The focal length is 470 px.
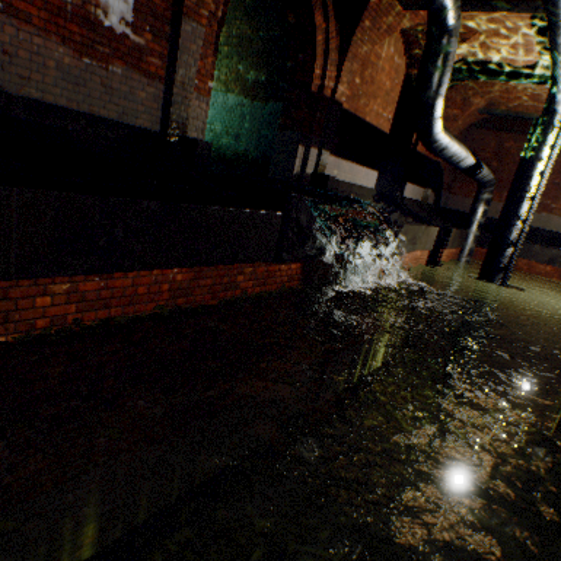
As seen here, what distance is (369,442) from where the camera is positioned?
10.6 metres

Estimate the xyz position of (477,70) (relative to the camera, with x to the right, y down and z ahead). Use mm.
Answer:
(5607, -5846, 14273)

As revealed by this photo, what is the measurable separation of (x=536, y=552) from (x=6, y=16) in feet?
38.9

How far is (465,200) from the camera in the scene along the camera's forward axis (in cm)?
2389

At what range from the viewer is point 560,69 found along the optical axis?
449 inches

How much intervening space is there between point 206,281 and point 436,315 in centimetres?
1559

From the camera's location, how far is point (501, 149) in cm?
2299

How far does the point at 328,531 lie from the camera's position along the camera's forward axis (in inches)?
298

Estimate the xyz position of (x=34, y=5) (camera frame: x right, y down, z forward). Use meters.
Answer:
(-2.71, -2.97, 5.49)

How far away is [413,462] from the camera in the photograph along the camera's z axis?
10.5 metres

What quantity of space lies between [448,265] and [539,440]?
7.98 metres

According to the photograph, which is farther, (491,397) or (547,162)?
(491,397)

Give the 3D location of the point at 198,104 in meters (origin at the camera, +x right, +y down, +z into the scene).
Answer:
(-1.31, -2.74, 7.84)

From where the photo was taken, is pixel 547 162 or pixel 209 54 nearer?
pixel 209 54

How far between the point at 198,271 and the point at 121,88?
299cm

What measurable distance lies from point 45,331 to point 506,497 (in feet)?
33.5

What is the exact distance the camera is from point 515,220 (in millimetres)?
13637

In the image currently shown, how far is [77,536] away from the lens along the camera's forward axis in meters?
4.96

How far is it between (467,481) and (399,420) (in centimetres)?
234

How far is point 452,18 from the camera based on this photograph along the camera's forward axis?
29.9ft

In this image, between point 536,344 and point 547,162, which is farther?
point 536,344

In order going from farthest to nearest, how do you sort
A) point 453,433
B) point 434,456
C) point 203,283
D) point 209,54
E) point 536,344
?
point 536,344 → point 453,433 → point 434,456 → point 209,54 → point 203,283

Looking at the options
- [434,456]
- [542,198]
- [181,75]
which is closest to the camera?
[181,75]
